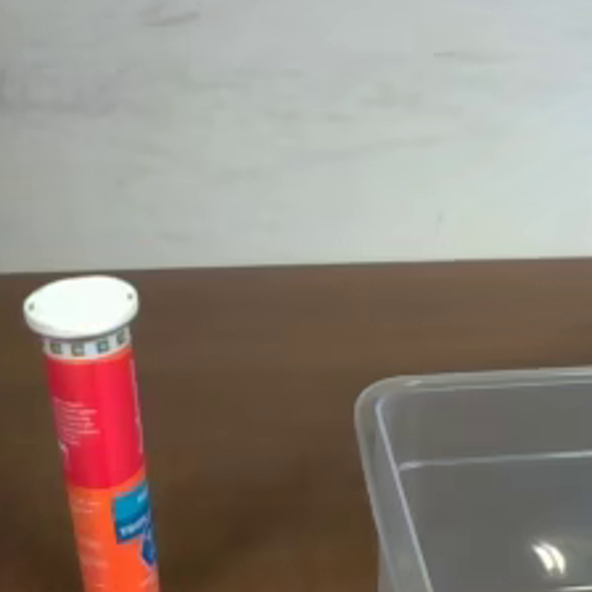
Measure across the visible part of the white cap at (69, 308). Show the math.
True size: about 3.3 cm
Endpoints: (24, 313), (135, 302)
Size in the image = sqrt((135 - 24)^2 + (313 - 302)^2) = 112 px
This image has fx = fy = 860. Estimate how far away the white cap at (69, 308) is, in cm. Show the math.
Depth = focal length * true size / size in the image = 860 * 3.3 / 112 = 25.3 cm
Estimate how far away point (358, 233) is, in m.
0.631
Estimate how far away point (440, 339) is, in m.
0.534
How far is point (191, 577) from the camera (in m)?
0.355
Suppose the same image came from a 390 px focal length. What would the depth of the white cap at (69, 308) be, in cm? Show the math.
Depth = focal length * true size / size in the image = 390 * 3.3 / 112 = 11.5 cm
